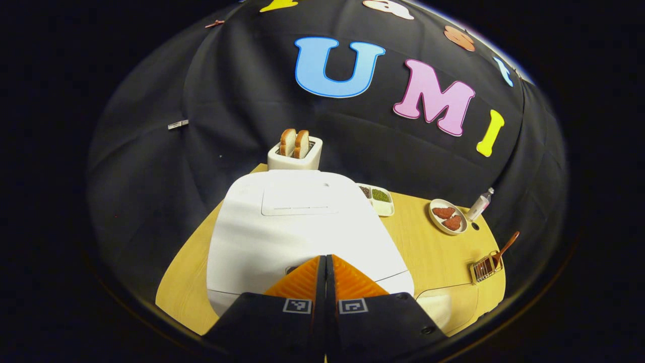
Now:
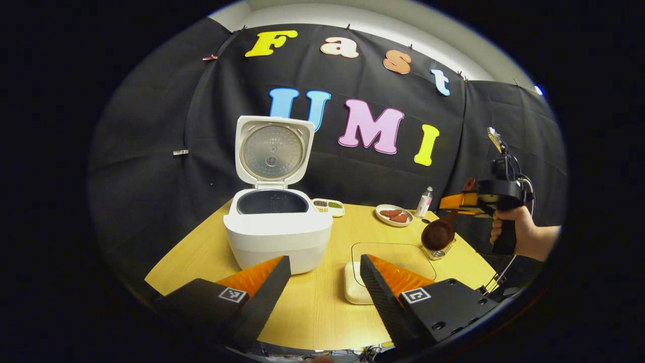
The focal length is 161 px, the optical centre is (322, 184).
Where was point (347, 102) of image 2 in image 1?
[409, 62]
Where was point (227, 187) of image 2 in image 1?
[240, 158]
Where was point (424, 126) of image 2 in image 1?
[492, 111]
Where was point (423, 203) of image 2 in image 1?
[479, 205]
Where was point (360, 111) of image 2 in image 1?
[425, 76]
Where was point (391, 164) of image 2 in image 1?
[452, 148]
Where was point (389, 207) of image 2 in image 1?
[442, 204]
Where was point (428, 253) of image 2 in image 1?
[472, 276]
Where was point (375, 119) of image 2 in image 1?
[442, 90]
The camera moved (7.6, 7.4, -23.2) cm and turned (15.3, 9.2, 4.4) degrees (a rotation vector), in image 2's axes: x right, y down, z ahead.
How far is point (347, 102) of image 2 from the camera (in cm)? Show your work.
In image 1: (409, 62)
Lens distortion: too large to triangulate
Depth by eye ≈ 75.5 cm
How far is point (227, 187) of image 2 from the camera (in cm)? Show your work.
In image 1: (240, 158)
Lens distortion: too large to triangulate
Depth by eye ≈ 87.2 cm
